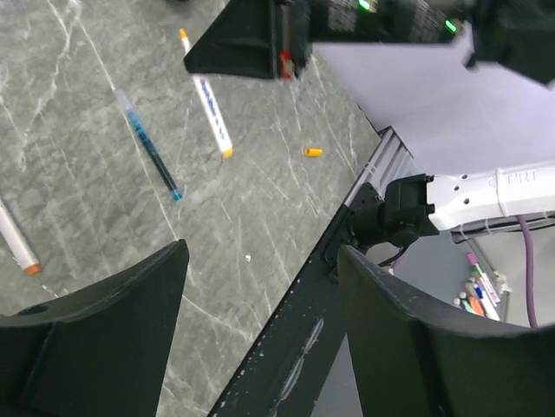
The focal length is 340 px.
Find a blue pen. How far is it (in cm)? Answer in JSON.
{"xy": [122, 97], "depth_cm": 39.1}
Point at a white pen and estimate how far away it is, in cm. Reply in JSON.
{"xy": [22, 252], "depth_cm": 29.0}
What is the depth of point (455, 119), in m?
0.669
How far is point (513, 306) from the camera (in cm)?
91.7
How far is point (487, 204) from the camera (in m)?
0.415
